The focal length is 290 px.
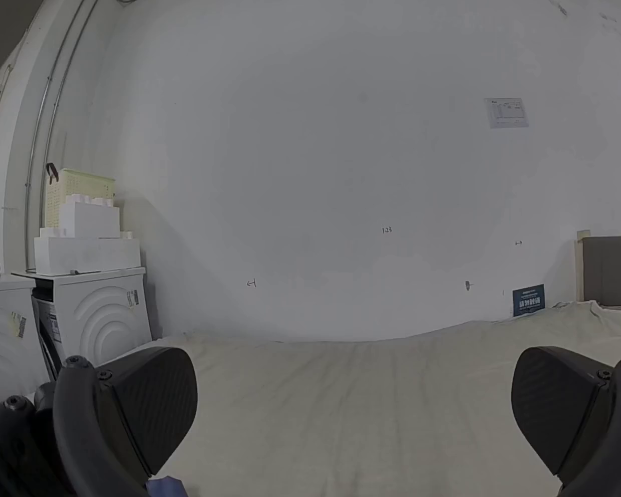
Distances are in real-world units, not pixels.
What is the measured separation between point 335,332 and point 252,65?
4.702 ft

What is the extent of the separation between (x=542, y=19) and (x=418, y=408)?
209.4 centimetres

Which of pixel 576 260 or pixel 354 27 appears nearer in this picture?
pixel 576 260

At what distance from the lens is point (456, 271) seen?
1.122 meters

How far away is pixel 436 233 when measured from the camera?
113.8cm

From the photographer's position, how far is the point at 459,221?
1.112 meters

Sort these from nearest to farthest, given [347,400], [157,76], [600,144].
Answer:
[347,400] < [600,144] < [157,76]

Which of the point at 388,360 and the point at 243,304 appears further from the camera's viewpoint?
the point at 243,304

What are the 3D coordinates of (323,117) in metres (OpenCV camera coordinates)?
(0.048, -0.610, 1.235)

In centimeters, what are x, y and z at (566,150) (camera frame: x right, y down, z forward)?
(125.8, -44.9, 95.1)

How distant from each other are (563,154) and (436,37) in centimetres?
90.0

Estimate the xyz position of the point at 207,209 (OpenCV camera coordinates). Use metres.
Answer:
(-0.528, -0.184, 1.388)

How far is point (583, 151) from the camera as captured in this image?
920 mm

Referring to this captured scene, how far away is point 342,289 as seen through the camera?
123.9 cm

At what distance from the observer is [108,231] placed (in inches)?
46.62

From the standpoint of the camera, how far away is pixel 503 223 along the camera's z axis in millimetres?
1062

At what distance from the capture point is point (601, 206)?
2.980 feet

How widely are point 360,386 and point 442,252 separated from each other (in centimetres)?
68.6

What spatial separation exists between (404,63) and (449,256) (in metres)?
0.963

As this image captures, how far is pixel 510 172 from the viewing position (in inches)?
40.98

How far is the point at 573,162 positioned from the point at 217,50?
2090mm

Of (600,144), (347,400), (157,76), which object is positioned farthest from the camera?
(157,76)

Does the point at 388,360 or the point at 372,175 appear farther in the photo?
the point at 372,175
